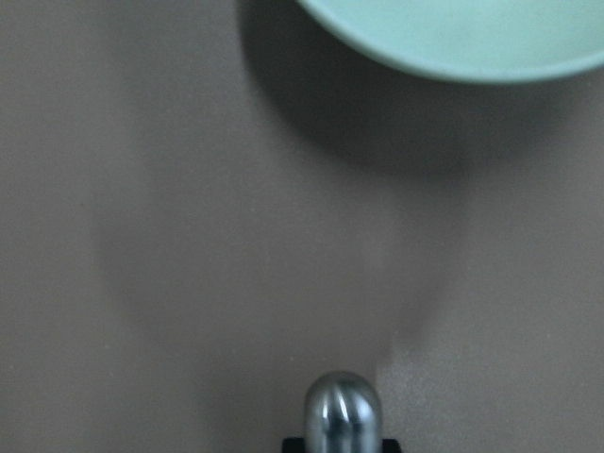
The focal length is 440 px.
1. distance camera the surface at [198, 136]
160mm
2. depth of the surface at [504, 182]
159mm
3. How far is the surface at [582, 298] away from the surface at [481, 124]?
76mm
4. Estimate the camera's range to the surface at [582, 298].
163mm
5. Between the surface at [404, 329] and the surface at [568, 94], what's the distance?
103mm
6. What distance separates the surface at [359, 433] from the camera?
132mm
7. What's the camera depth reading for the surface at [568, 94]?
154mm
